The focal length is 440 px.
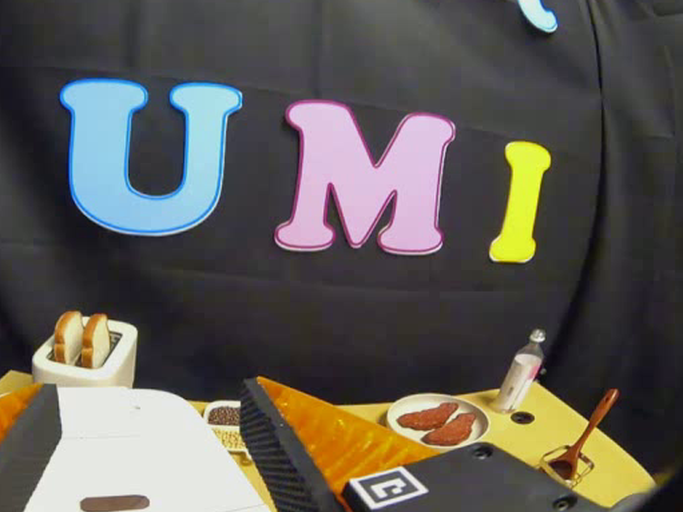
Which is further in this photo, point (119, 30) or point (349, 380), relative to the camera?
point (349, 380)

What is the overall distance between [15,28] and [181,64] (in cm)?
33.3

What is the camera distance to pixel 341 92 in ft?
2.425

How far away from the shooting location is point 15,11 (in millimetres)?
480

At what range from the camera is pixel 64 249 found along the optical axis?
637 mm

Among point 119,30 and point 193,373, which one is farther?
point 193,373

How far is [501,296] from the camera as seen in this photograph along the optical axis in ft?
2.946

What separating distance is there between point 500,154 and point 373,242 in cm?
35.2

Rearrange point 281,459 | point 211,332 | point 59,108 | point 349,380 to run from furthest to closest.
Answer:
1. point 349,380
2. point 211,332
3. point 59,108
4. point 281,459

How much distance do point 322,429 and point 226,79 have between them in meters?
0.713

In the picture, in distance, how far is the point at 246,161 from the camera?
2.339ft

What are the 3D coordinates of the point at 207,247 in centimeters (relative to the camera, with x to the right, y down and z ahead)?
(-23.4, -1.5, 72.3)

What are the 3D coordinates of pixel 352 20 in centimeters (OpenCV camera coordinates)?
(6.5, -49.1, 71.7)

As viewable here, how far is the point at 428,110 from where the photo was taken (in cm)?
78.9

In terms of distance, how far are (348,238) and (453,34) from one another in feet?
1.727

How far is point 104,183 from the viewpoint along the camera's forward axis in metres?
0.633

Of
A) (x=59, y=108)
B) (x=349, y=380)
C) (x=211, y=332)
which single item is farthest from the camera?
(x=349, y=380)

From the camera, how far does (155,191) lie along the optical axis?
673 mm

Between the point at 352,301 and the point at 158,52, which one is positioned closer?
the point at 158,52

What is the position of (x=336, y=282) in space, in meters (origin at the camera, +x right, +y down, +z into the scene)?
(-0.008, 0.055, 0.804)

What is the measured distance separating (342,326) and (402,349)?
0.492ft

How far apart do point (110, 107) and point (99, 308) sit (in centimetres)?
42.1

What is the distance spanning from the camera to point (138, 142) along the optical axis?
2.103 ft
